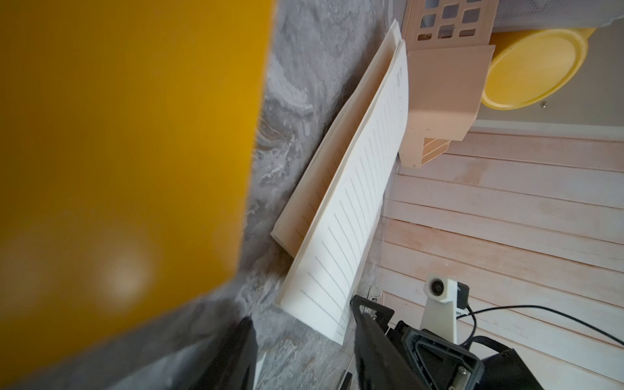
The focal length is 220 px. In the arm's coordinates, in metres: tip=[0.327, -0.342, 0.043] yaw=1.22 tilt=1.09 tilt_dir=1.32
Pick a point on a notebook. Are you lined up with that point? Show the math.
Notebook: at (326, 224)
Where the gripper would land if lowered straight down: (291, 315)
Error right in the picture ~ 0.029 m
Error up in the picture ~ 0.031 m
Picture right, in the arm's axes = (cos(yaw), sin(yaw)) = (cos(1.22), sin(1.22)) = (0.344, 0.939)
Picture up, in the arm's axes = (-sin(yaw), cos(yaw)) = (-0.939, 0.344)
Move = error right * picture right + error up * picture up = 0.029 * (0.344, 0.939) + 0.031 * (-0.939, 0.344) = (-0.019, 0.038) m
Goal = tip + move = (0.327, -0.342) + (-0.019, 0.038) = (0.308, -0.304) m
Distance to move = sqrt((-0.019)**2 + 0.038**2) = 0.042 m
Lined up (within 0.02 m)? 0.042 >= 0.02, so no
